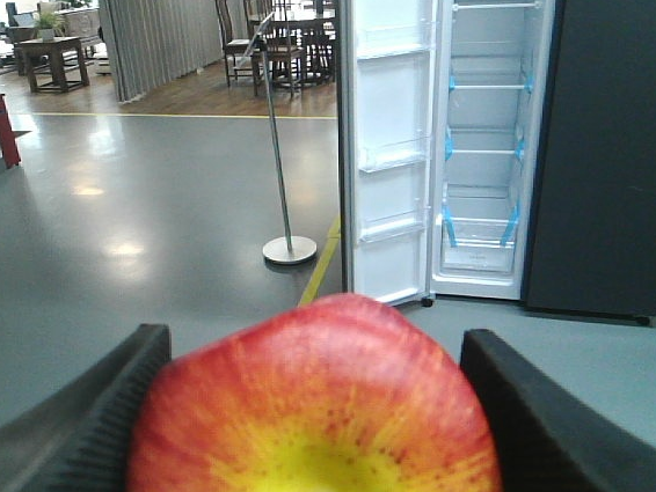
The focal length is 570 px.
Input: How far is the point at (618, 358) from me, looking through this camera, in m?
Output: 2.039 m.
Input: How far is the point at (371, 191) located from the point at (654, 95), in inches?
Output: 37.3 in.
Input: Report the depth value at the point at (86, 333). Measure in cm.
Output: 231.0 cm.
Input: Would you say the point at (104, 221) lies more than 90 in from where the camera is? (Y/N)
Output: Y.
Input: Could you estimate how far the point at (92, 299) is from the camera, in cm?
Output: 255.7 cm.
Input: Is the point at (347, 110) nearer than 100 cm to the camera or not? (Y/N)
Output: N.
